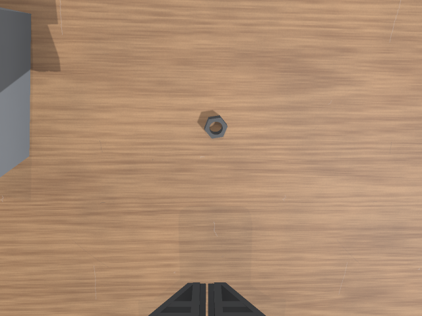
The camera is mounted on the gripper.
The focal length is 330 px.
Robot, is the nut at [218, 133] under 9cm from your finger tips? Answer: no
